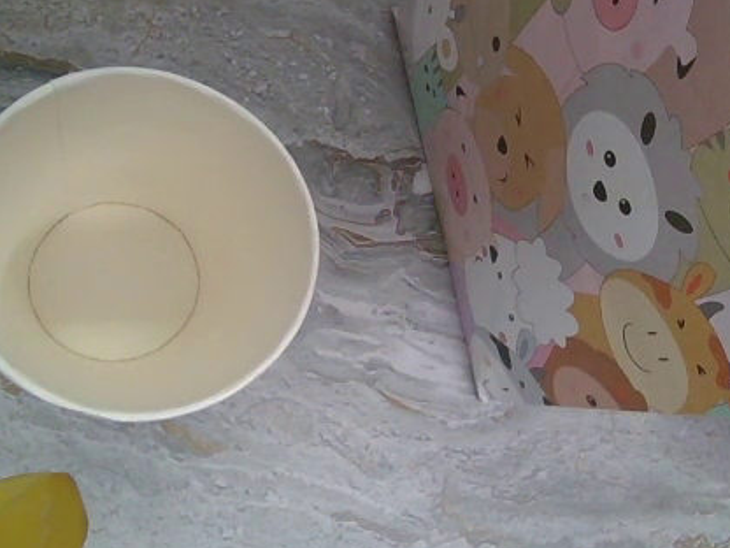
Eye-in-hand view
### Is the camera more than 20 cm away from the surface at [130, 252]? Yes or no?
Yes.

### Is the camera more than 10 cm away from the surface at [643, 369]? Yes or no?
Yes.

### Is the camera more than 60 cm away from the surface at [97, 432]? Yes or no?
No.

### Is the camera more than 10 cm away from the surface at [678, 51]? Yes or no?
Yes.

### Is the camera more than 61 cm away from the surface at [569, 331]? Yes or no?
No.

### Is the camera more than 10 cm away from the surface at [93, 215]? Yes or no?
Yes.

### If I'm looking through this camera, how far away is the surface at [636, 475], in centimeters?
38.7

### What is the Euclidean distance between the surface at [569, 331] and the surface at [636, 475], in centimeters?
16.2

